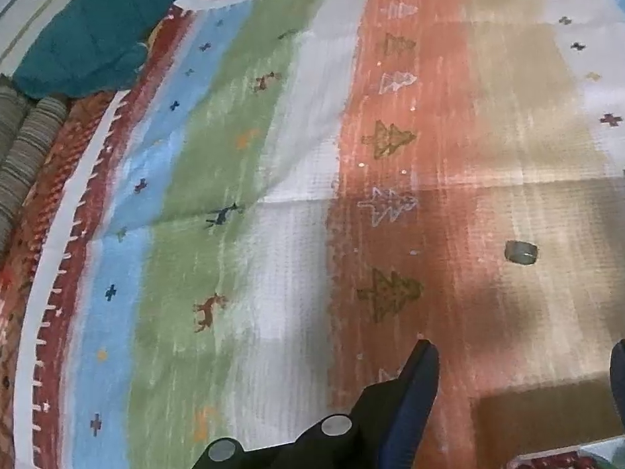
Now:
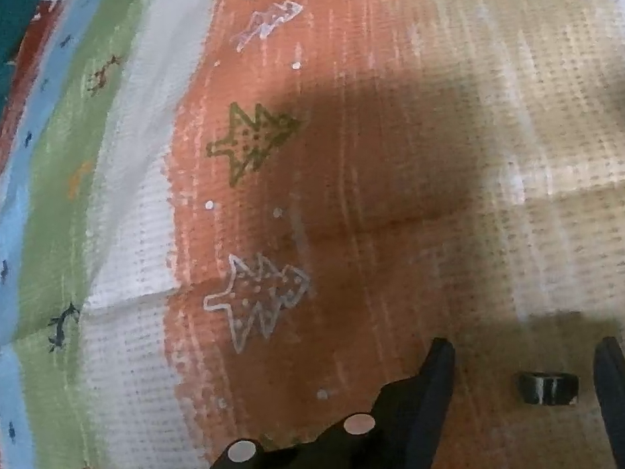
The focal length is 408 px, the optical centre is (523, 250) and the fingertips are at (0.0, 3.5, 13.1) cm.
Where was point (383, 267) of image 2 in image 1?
[454, 201]
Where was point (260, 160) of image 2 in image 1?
[393, 149]
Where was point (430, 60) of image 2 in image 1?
[483, 117]
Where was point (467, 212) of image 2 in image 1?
[496, 185]
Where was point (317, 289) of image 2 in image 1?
[421, 206]
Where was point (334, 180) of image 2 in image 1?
[434, 163]
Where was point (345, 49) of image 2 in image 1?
[439, 104]
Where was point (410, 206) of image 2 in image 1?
[469, 178]
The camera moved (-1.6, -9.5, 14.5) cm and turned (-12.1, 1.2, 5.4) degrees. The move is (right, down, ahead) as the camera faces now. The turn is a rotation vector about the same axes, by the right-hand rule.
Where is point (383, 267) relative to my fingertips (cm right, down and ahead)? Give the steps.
Same point in image 1: (454, 201)
Lens distortion: small
Without the rotation = (454, 201) rotated by (12.1, -1.2, -5.4) degrees = (433, 117)
Parallax in y = 117 - 267 = -150 px
Pixels from centre = 117 - 250 = -133 px
Depth = (focal length · move down - pixels from centre · move ahead) / parallax = (408 · (-9.5) - (-133) · 14.5) / (-150) = (-3876 - (-1928.5)) / (-150) = -1947.5 / (-150) = 13.0 cm
Right of the camera ≈ -4.7 cm
Down from the camera ≈ 0.6 cm
Offset = (right, down, depth) - fingertips = (-4.7, 0.6, 13.0) - (0.0, 3.5, 13.1) = (-4.7, -2.9, -0.1) cm
Is that point where the fingertips would close? no
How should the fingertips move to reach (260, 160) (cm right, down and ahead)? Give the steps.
Same point in image 1: (393, 149)
Lens distortion: too large to triangulate
Depth ≈ 13.1 cm
Right of the camera ≈ -10.2 cm
Down from the camera ≈ -3.5 cm
Offset = (right, down, depth) - fingertips = (-10.2, -3.5, 13.1) - (0.0, 3.5, 13.1) = (-10.2, -7.0, 0.0) cm
Is that point where the fingertips would close? no
